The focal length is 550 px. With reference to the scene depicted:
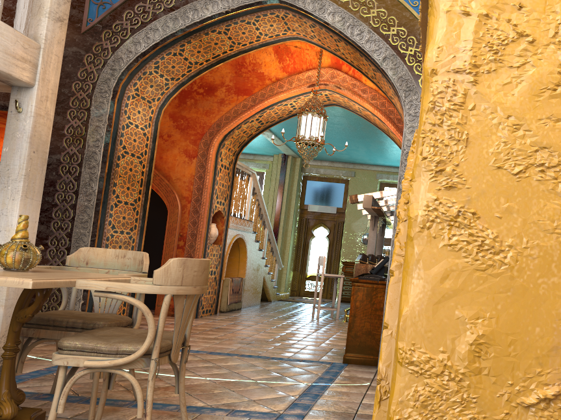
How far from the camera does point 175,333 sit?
358 centimetres

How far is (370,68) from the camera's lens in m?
7.41

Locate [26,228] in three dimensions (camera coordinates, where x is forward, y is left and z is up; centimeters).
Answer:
(384, 146, -12)

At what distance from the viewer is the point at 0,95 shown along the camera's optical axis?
26.5ft

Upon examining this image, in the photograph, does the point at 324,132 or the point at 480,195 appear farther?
the point at 324,132

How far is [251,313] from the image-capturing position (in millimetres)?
11997

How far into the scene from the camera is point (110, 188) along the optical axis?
777 cm

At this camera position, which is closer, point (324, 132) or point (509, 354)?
point (509, 354)

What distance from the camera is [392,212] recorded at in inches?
572

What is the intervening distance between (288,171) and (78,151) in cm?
1053

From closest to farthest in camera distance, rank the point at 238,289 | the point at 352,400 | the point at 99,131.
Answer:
the point at 352,400, the point at 99,131, the point at 238,289

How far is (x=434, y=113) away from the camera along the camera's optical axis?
0.95 metres

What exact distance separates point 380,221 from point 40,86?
9280 mm

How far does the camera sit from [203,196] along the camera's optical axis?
1067cm

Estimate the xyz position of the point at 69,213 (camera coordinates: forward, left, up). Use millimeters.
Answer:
(7694, 2461, -66)

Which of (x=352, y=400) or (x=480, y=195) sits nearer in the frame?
(x=480, y=195)

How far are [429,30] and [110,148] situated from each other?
709cm

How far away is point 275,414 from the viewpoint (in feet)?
14.5

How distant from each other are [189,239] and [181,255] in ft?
1.04

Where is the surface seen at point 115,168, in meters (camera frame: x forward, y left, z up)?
(7.84, 2.00, 0.51)

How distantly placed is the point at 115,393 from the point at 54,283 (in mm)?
1957

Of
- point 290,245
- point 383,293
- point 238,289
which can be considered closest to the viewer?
point 383,293

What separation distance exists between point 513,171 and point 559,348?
0.32 metres
